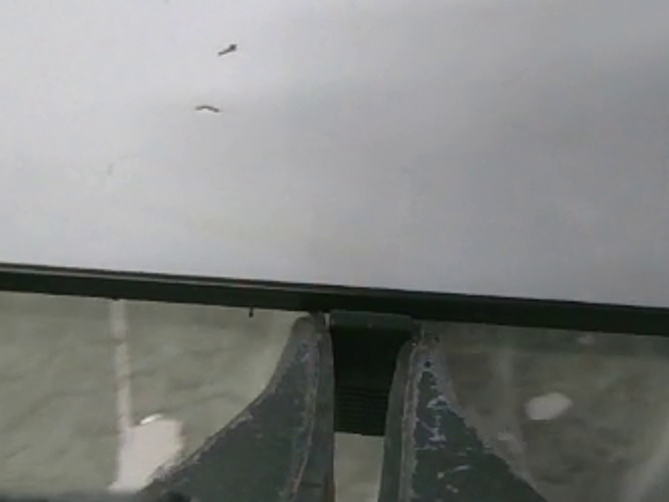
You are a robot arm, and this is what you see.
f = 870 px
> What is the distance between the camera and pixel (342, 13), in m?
About 0.152 m.
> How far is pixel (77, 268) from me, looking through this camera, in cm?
About 16.2 cm.
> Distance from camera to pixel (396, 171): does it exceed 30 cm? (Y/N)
N
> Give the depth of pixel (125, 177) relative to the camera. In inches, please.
I'd say 6.3 in.
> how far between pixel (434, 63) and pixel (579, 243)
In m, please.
That's roughly 0.041 m.
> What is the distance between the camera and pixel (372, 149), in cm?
Somewhere near 15.4 cm.
